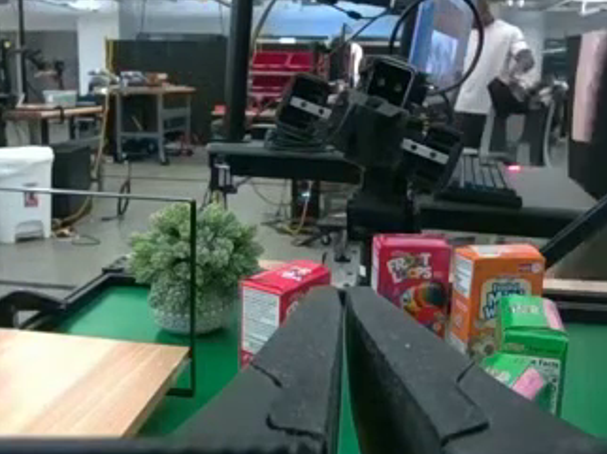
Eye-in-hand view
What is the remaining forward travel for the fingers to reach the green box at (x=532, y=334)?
0.248 m.
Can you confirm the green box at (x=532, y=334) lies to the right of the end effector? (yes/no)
Yes.
